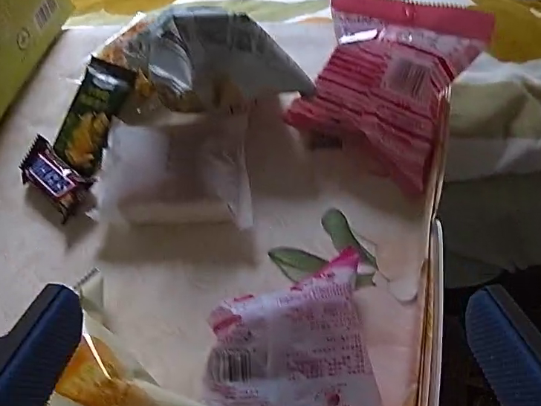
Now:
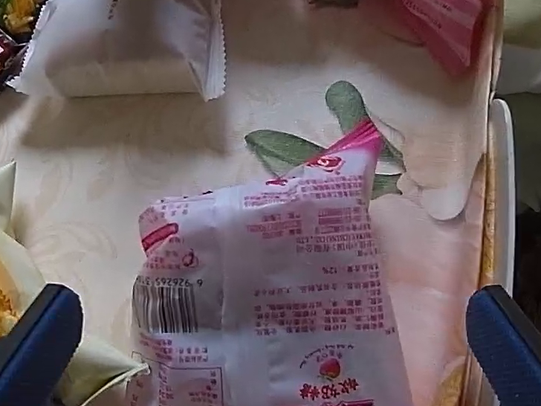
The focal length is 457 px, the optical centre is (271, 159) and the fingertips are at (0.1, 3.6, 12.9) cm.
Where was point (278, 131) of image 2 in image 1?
[290, 247]
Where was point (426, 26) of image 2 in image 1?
[390, 162]
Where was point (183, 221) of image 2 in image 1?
[244, 314]
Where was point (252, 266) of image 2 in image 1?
[284, 338]
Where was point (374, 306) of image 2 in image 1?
[358, 359]
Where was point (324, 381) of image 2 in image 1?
out of view
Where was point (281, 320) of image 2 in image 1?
[302, 370]
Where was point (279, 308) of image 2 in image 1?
[300, 363]
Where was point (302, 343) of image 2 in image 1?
[315, 384]
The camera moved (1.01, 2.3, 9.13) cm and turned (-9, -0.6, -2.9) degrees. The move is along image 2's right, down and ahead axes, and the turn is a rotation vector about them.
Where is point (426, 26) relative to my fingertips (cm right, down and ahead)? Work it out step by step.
Same point in image 1: (390, 162)
Lens distortion: too large to triangulate
Depth by eye ≈ 19.9 cm
Right of the camera ≈ 7.3 cm
Down from the camera ≈ -6.2 cm
From the fingertips = (right, down, depth) − fingertips = (7.3, -6.2, 19.9) − (0.1, 3.6, 12.9) = (7.2, -9.8, 7.0) cm
Between the fingers? no
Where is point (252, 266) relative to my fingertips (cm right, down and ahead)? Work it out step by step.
Same point in image 1: (284, 338)
Lens distortion: small
With the camera's turn undone = (284, 338) rotated by (9, 0.6, 2.9) degrees = (281, 260)
Shift in x = 281 − 252 = 29 px
Pixels from centre = 281 − 271 = 10 px
Depth = (focal length × move right − pixels from centre × move ahead) / shift = (457 × 1.01 − 10 × 9.13) / 29 = (461.57 − 91.3) / 29 = 370.27 / 29 = 12.8 cm
Right of the camera = (x − centre x) × depth / focal length = (252 − 271) × 12.8 / 457 = -0.5 cm
Down from the camera = (y − centre y) × depth / focal length = (266 − 159) × 12.8 / 457 = 3.0 cm
From the fingertips = (right, down, depth) − fingertips = (-0.5, 3.0, 12.8) − (0.1, 3.6, 12.9) = (-0.6, -0.6, -0.1) cm
Between the fingers? yes
